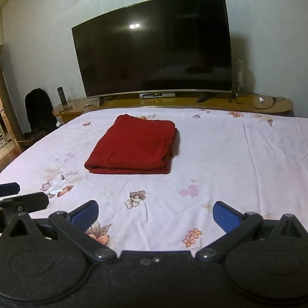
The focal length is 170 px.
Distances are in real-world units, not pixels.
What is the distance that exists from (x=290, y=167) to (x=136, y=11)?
47.37 inches

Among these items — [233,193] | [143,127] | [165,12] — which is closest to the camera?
[233,193]

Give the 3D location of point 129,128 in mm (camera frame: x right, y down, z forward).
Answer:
(-76, -77, 536)

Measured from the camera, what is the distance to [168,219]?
28.9 cm

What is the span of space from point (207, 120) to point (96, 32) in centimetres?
109.4

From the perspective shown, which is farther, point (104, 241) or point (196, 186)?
point (196, 186)

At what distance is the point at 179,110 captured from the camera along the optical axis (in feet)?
2.387

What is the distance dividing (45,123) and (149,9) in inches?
74.65

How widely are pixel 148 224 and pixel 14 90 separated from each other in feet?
10.172

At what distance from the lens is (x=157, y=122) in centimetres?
55.0

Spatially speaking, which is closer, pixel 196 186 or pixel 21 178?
pixel 196 186

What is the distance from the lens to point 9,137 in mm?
2523

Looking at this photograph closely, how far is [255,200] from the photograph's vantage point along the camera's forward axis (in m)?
0.291

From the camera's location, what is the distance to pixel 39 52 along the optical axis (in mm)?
1565

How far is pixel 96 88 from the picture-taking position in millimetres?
1335

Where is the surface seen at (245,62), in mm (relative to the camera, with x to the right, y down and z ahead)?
(610, -624, 955)

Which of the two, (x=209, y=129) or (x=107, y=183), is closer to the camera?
(x=107, y=183)

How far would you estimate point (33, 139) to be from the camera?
1.985 m

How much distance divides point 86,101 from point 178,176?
1436mm

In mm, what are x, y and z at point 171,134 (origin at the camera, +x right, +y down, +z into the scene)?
(48, -55, 479)

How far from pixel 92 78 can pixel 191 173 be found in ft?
4.144

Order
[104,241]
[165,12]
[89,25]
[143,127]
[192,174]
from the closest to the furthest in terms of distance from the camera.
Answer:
1. [104,241]
2. [192,174]
3. [143,127]
4. [165,12]
5. [89,25]

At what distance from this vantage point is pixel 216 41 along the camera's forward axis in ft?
2.799
